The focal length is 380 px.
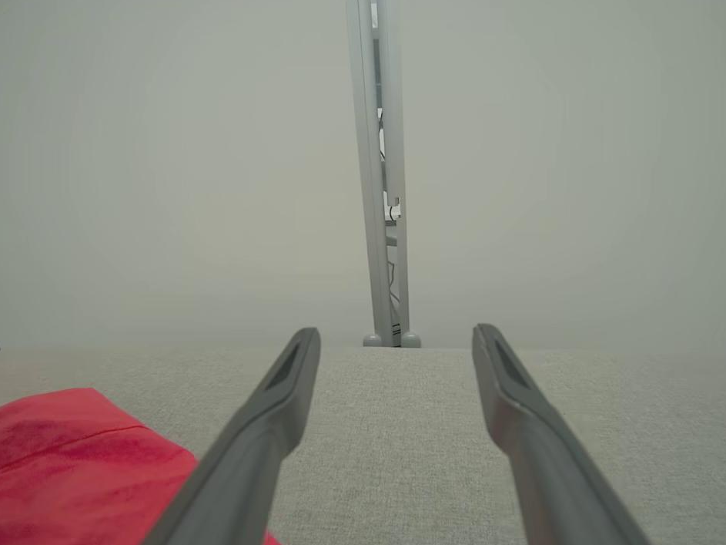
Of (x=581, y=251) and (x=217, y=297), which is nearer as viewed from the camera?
(x=581, y=251)

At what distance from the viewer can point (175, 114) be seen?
65.9 centimetres

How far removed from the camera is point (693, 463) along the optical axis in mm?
243

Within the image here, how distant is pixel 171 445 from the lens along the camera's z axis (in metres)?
0.267

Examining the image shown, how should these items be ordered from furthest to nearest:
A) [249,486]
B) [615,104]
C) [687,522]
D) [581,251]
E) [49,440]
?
[581,251] → [615,104] → [49,440] → [687,522] → [249,486]

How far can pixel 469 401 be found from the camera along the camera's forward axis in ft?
1.084

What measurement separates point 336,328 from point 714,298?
0.663 m

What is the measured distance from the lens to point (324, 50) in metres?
0.584

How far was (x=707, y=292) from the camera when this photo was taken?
1.913ft

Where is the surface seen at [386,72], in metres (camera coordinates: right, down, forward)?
(0.037, -0.309, 0.584)

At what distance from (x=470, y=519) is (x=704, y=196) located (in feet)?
2.033

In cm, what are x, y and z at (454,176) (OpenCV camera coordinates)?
(15.0, -15.6, 61.2)

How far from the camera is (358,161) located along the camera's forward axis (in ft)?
2.073

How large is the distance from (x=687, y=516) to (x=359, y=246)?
0.549 meters

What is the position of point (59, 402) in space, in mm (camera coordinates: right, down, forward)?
(-225, 97, 290)

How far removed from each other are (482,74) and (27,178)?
854mm

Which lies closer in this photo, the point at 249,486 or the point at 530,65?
the point at 249,486

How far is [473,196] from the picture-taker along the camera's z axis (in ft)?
2.022

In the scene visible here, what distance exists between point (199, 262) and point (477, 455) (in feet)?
2.100

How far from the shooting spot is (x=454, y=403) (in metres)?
0.329

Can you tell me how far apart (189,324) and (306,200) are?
1.214 ft

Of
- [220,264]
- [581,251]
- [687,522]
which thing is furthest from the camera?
[220,264]

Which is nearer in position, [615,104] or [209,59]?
[615,104]
